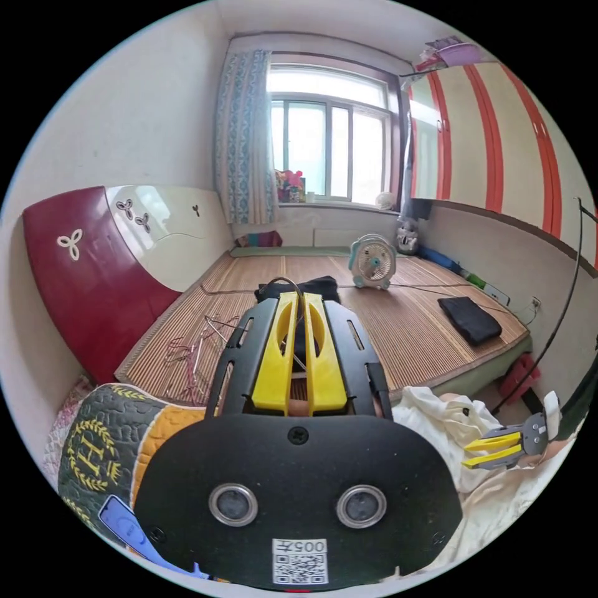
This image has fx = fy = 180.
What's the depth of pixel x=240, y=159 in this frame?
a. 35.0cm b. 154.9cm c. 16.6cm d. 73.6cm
b
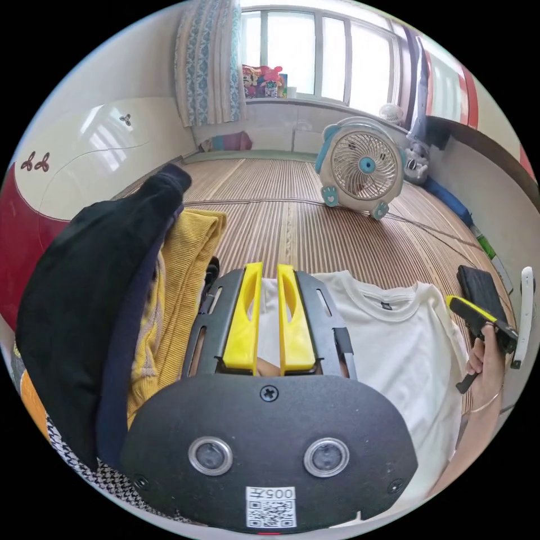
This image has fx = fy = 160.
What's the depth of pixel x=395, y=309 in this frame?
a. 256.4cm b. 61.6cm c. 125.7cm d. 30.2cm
d
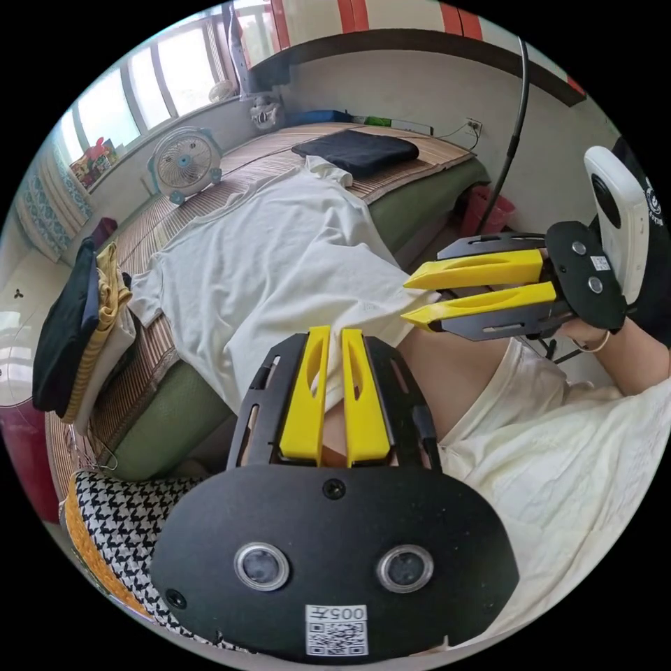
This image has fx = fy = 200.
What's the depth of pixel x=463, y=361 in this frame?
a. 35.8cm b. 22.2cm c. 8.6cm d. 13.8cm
b
